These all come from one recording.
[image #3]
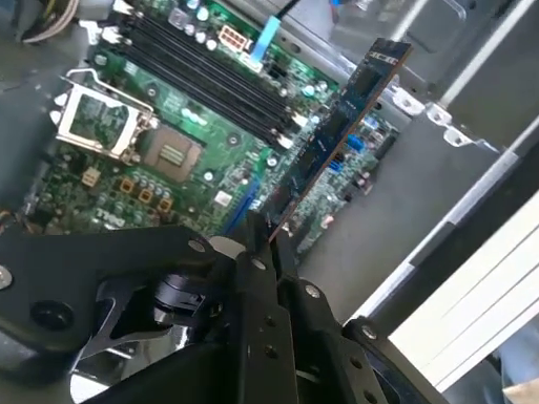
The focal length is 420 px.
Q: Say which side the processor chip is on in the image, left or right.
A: left
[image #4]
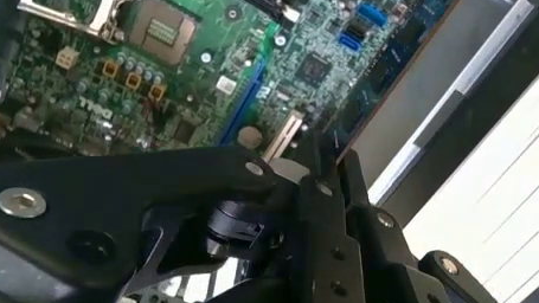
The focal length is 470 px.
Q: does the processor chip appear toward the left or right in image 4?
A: left
